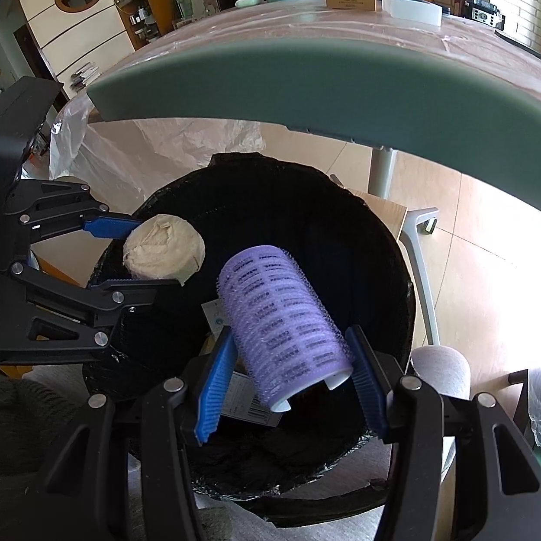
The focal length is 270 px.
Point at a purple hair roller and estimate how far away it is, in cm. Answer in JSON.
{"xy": [281, 324], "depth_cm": 10.1}
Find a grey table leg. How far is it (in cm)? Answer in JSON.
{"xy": [381, 173], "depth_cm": 60.7}
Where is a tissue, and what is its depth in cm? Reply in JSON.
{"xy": [162, 250], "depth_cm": 15.4}
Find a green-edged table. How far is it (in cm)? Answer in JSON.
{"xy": [349, 91], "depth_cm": 7.4}
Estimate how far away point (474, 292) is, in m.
0.801
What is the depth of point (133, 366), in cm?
18.8
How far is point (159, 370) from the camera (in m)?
0.220
